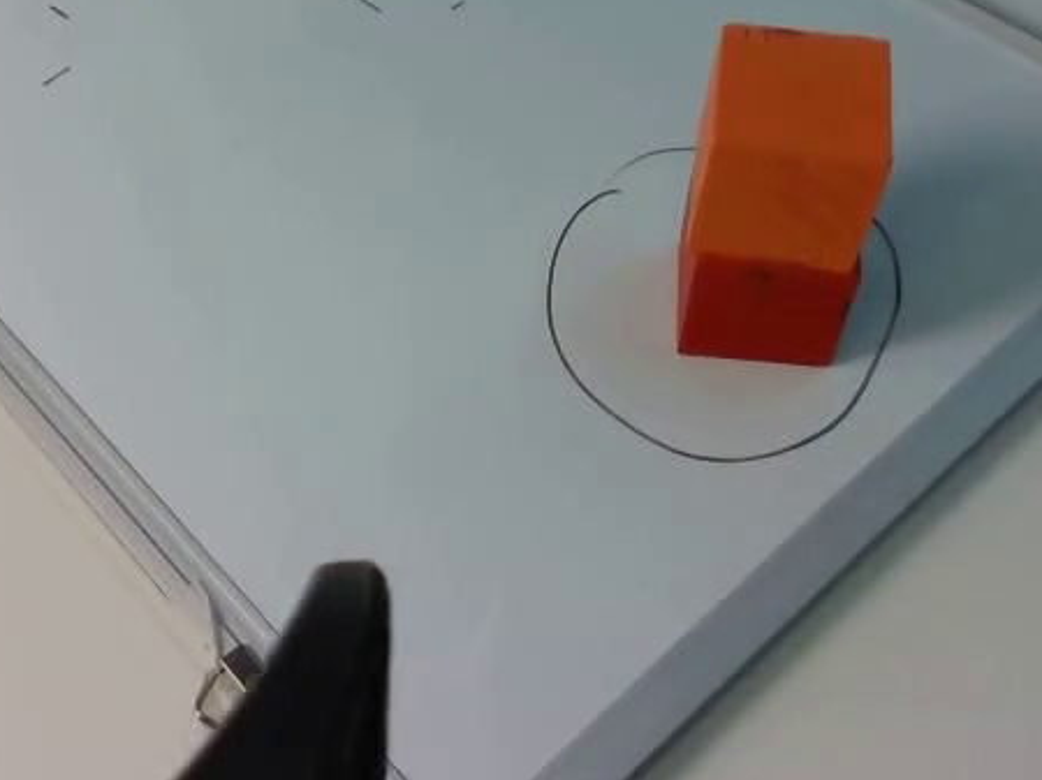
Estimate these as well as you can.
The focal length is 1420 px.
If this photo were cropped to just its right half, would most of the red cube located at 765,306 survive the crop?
yes
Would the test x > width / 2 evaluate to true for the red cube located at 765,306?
yes
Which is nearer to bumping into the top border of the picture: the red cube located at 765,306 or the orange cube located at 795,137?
the orange cube
